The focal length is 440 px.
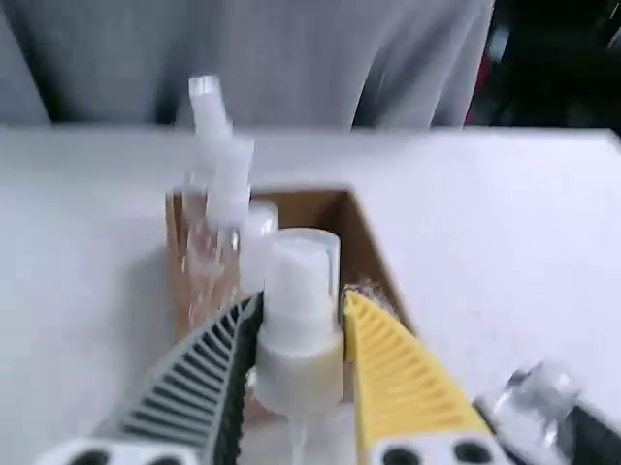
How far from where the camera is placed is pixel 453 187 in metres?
0.495

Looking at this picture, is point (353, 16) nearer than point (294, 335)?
No

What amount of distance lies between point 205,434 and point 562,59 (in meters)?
1.964

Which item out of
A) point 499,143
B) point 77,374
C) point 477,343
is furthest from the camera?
point 499,143

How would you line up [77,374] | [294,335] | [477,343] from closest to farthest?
[294,335] → [77,374] → [477,343]

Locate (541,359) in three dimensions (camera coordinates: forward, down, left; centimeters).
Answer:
(36.9, 10.6, -19.3)

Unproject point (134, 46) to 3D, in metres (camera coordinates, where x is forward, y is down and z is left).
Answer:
(0.392, -0.167, 0.158)

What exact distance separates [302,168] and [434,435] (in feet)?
1.313

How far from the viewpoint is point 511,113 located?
1.852m

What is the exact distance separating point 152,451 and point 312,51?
1.312ft

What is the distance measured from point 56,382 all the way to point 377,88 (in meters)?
0.416

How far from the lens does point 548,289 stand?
42.3cm

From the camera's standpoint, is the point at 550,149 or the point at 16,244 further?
the point at 550,149

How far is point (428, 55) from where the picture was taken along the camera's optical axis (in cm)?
47.2

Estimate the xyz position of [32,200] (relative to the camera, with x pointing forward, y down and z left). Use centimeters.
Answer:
(37.1, -2.8, 23.6)

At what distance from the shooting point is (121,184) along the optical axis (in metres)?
0.402

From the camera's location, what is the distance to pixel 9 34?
0.363 m

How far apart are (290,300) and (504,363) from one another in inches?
12.07

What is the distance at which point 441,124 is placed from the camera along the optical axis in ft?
1.812

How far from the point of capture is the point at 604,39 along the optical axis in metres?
1.715

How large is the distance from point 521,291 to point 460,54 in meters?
0.265

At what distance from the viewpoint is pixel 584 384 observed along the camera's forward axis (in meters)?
0.360
